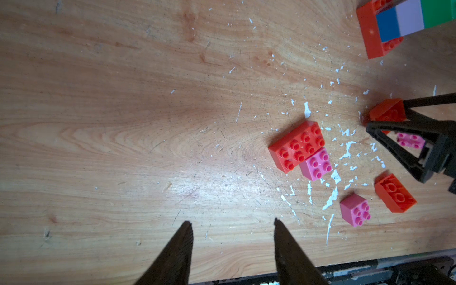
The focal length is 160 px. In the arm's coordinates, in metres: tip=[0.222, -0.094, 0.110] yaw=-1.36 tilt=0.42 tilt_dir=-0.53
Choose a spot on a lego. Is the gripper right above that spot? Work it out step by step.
Lego: at (355, 208)
Spot straight below the gripper: (207, 170)
Error right in the image: about 0.211 m
Error up in the image: about -0.070 m
Image right, in the arm's axes = (cos(yaw), sin(yaw)) = (cos(-1.36), sin(-1.36)) = (0.209, -0.978)
Image up, in the arm's axes = (-sin(yaw), cos(yaw)) = (0.978, 0.209)
Move = error right * image right + error up * image up = 0.211 * (0.209, -0.978) + (-0.070) * (0.978, 0.209) = (-0.024, -0.221) m
New position = tip + move = (0.222, -0.094) + (-0.024, -0.221) = (0.198, -0.315) m
Length of the move = sqrt((-0.024)^2 + (-0.221)^2) = 0.222 m
Lined up (within 0.02 m)? 0.222 >= 0.02, so no
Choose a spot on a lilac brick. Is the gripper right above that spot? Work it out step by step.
Lilac brick: at (412, 140)
Spot straight below the gripper: (207, 170)
Error right in the image: about 0.302 m
Error up in the image: about 0.019 m
Image right, in the arm's axes = (cos(yaw), sin(yaw)) = (cos(-1.36), sin(-1.36)) = (0.209, -0.978)
Image up, in the arm's axes = (-sin(yaw), cos(yaw)) = (0.978, 0.209)
Move = error right * image right + error up * image up = 0.302 * (0.209, -0.978) + 0.019 * (0.978, 0.209) = (0.082, -0.291) m
New position = tip + move = (0.222, -0.094) + (0.082, -0.291) = (0.304, -0.385) m
Length of the move = sqrt(0.082^2 + (-0.291)^2) = 0.302 m
Lined up (within 0.02 m)? 0.302 >= 0.02, so no
